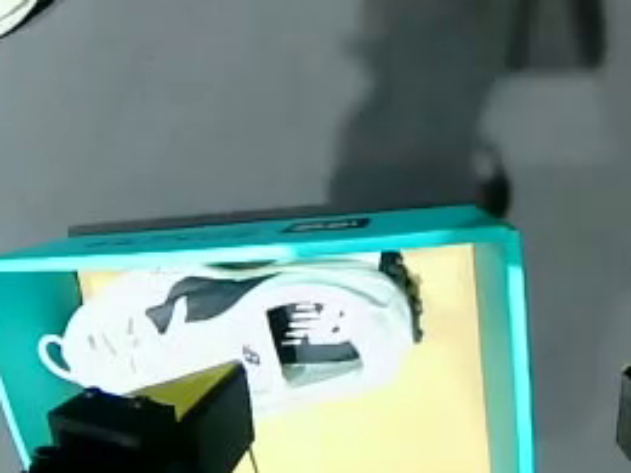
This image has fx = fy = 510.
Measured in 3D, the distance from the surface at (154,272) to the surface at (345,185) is 0.16 meters.
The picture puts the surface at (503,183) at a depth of 0.38 meters.
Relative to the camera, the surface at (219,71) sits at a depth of 0.41 meters.
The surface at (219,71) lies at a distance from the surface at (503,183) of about 0.25 meters.
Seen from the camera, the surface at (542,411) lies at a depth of 0.40 meters.
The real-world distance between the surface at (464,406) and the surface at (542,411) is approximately 0.07 meters.
